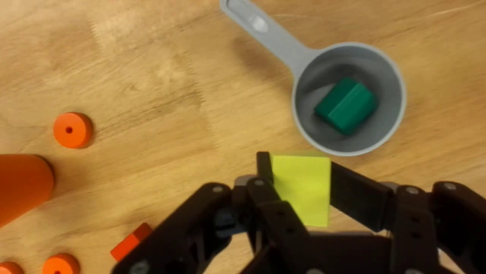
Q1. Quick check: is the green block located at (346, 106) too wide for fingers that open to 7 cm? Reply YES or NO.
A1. NO.

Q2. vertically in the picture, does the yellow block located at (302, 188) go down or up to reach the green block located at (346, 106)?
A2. Up.

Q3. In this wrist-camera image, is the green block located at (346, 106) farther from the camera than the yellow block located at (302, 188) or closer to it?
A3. Farther.

